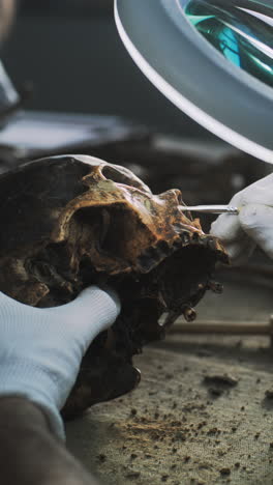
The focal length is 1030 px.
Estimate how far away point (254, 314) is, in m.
0.899
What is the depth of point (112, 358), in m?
0.611
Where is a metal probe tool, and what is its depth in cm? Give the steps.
Location: (211, 208)
Opposite edges: (179, 207), (238, 210)
Span in pixels = sqrt((238 - 179)^2 + (210 - 207)^2) = 59 px
Real span ≈ 3.5 cm
Distance = focal length * real span / span in pixels = 1030 * 3.5 / 59 = 61.1 cm
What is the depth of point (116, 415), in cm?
64.3
